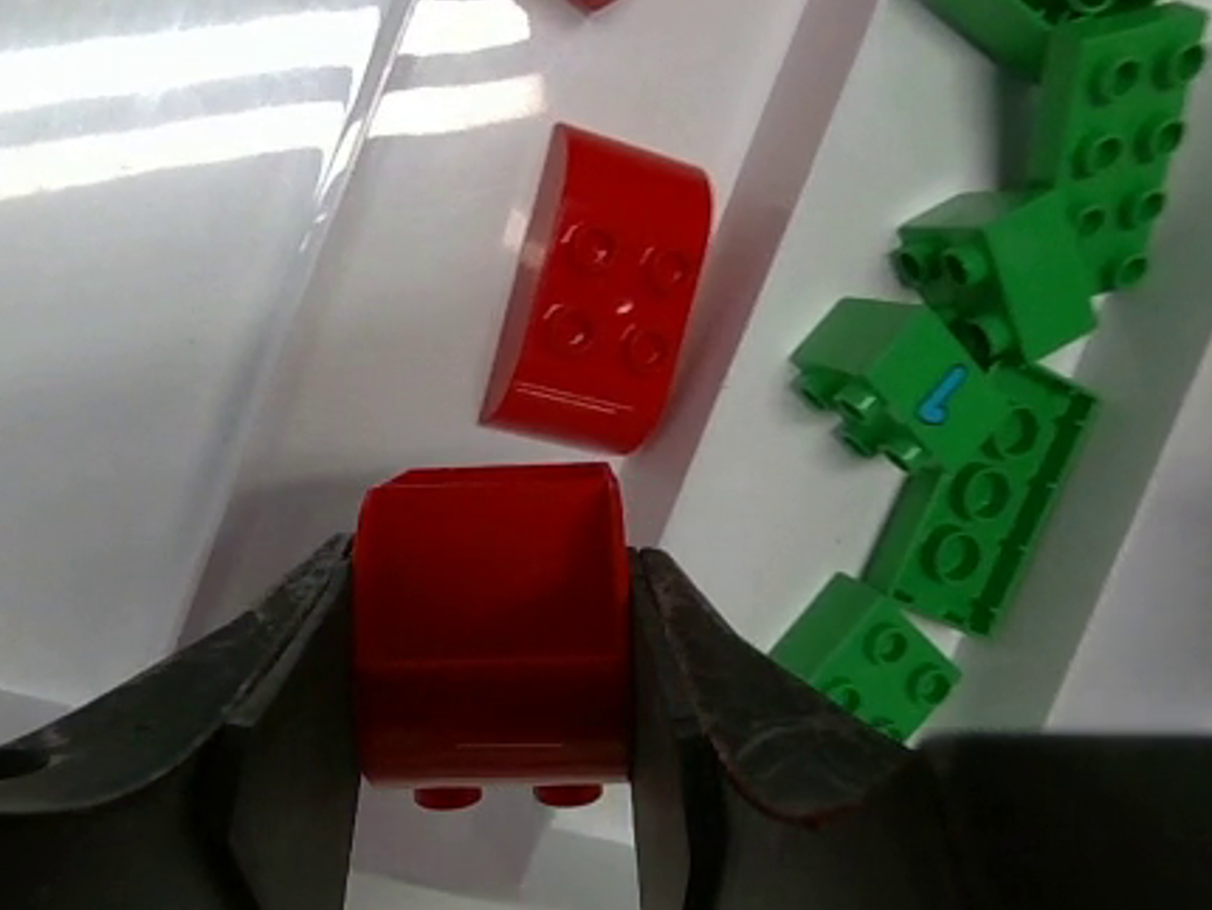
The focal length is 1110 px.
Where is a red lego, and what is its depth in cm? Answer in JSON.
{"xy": [621, 223], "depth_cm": 21.3}
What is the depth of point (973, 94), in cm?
25.0
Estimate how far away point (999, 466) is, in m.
0.260
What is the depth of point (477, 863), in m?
0.222
